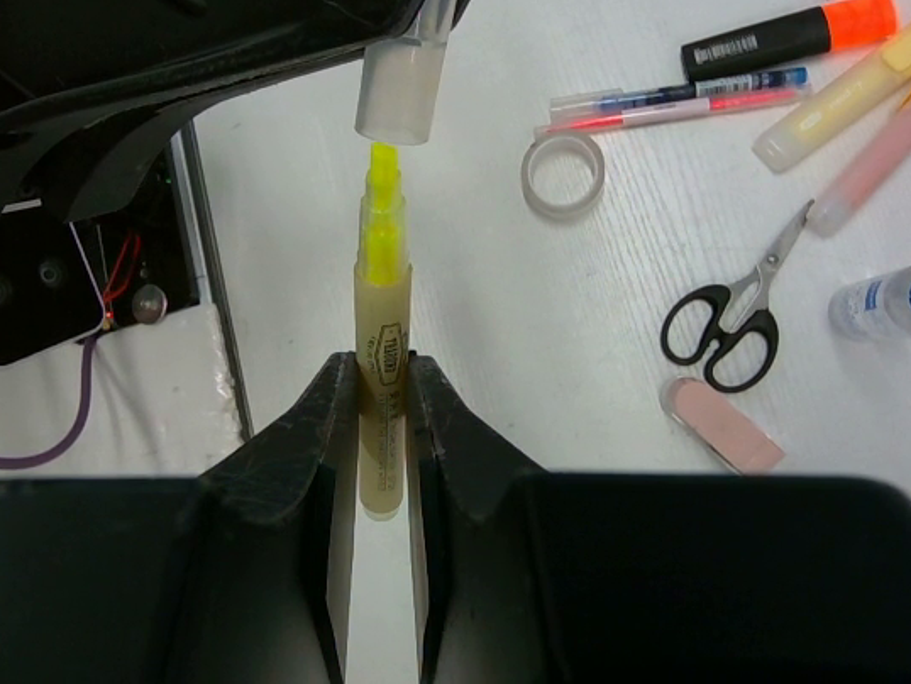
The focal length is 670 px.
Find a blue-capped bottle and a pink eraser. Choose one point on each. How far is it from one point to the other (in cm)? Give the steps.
Blue-capped bottle: pixel (888, 303), depth ≈ 28.7 cm
Pink eraser: pixel (722, 424), depth ≈ 33.8 cm
Difference across the image ≈ 7.9 cm
Depth difference = 33.8 − 28.7 = 5.1 cm
Total distance = √(difference across the image² + depth difference²) = √(7.9² + 5.1²) = 9.4 cm
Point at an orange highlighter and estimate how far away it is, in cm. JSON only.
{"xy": [795, 33], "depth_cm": 36.6}
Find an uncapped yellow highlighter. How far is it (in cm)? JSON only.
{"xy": [385, 330], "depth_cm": 12.6}
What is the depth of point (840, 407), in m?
0.352
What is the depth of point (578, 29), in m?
0.419
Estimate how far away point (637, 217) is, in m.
0.395
